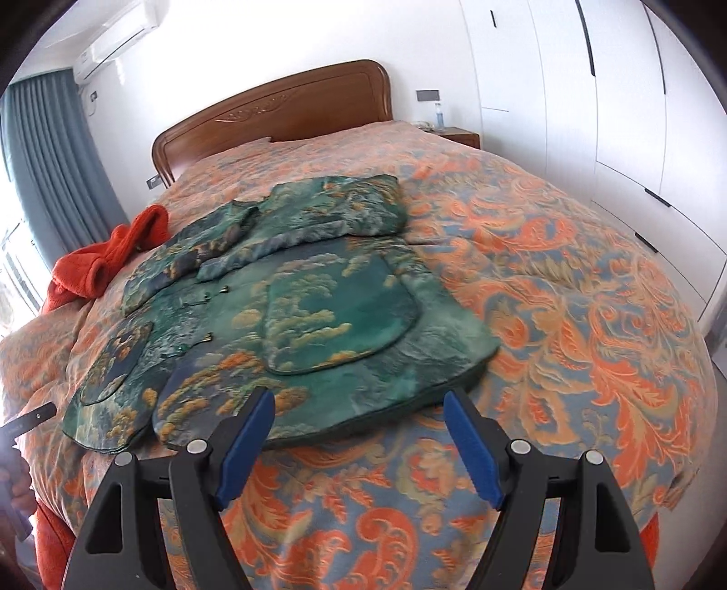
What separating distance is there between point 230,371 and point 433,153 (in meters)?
0.675

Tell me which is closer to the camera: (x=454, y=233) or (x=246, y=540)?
(x=246, y=540)

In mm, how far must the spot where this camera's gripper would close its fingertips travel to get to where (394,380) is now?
58

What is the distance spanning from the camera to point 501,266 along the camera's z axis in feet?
0.923

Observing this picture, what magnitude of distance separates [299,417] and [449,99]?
2.390 metres

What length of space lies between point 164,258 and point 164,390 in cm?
37.3

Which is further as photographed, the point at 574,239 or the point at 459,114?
the point at 459,114

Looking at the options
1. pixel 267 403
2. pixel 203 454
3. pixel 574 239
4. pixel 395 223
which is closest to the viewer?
pixel 203 454

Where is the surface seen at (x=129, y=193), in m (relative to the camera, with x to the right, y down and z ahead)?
(-1.966, -1.057, 1.694)

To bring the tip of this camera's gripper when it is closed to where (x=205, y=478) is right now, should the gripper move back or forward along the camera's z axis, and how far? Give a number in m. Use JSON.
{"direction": "back", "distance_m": 0.070}

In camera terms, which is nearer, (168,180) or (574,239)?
(574,239)

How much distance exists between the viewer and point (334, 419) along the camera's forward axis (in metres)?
0.172

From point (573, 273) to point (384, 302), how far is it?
222 millimetres

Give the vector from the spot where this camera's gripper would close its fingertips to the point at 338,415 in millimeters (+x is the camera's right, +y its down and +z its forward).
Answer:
(-11, 29, 44)

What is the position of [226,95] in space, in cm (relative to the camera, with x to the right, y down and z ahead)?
(-92.7, -158.6, 141.5)

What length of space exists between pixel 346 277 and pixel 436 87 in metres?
2.211

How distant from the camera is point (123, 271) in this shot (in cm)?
59.6

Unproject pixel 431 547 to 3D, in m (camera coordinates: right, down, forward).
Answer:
(0.044, 0.134, 0.115)

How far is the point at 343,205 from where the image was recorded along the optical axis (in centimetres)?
42.4

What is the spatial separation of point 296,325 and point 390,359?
99 millimetres

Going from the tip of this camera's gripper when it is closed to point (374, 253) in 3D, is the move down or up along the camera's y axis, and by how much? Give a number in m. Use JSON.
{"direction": "up", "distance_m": 0.106}

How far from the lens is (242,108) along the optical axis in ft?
4.689

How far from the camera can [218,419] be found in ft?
0.610

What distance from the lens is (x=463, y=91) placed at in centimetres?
156.6

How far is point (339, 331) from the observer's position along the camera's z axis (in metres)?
0.233

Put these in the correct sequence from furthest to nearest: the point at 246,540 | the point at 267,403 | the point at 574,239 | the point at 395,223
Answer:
the point at 395,223
the point at 574,239
the point at 246,540
the point at 267,403

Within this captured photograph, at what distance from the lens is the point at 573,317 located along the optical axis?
20.2 centimetres
